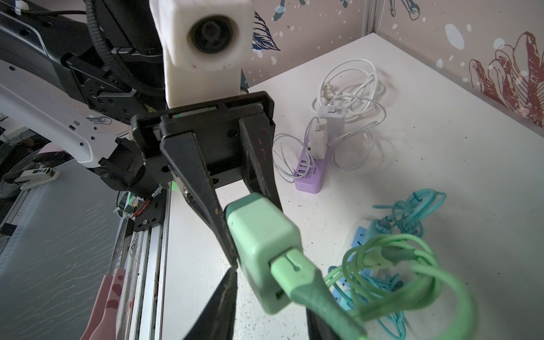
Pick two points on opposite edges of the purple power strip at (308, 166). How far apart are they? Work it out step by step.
Real size ≈ 5.4 cm
Edges: (298, 163), (324, 171)
Apparent size = √((324 - 298)² + (171 - 163)²) = 27 px
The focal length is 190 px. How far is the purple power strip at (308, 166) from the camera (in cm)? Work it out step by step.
Distance = focal length × real size / apparent size = 190 × 5.4 / 27 = 38.0 cm
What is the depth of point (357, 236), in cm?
28.9
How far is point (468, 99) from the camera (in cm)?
39.4
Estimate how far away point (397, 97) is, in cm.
44.6
